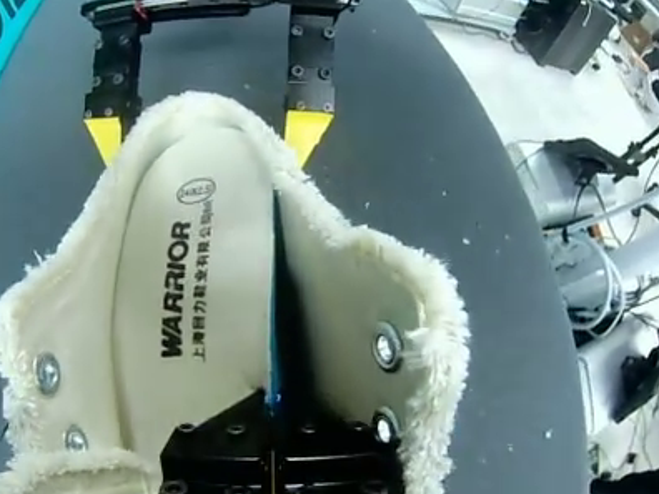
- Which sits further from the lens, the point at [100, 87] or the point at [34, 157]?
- the point at [34, 157]
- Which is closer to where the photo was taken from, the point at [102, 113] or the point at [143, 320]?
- the point at [143, 320]
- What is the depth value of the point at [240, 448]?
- 7.1 centimeters
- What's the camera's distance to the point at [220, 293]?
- 10.9 centimeters
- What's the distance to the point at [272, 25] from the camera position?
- 22.8 centimeters
